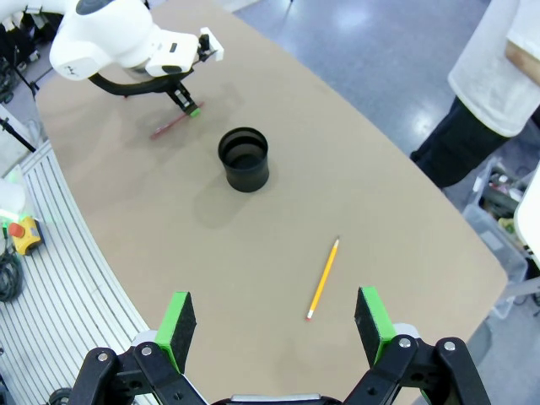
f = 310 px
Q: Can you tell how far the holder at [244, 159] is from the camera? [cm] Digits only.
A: 56.2
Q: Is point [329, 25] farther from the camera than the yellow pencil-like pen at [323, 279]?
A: Yes
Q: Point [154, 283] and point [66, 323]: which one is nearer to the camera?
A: point [154, 283]
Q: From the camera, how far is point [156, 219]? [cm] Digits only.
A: 56.0
